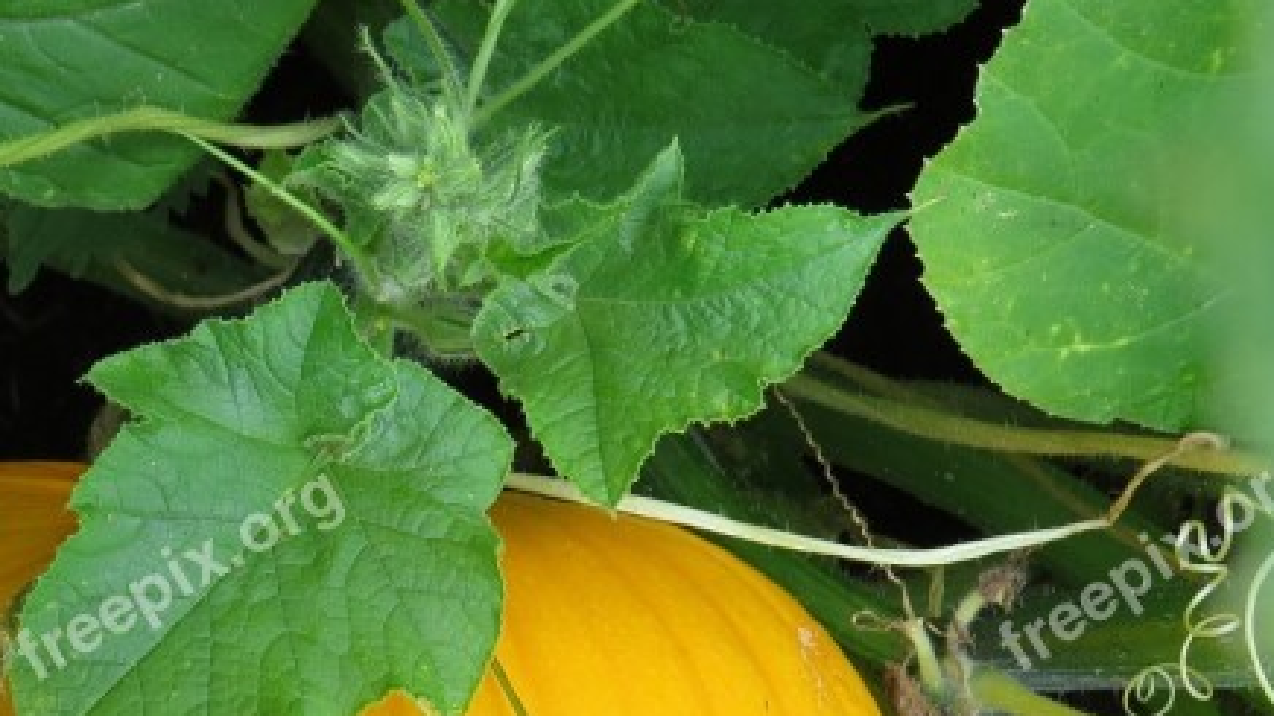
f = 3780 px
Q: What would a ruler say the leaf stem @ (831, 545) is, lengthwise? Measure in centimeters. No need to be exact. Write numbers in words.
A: fourteen centimetres
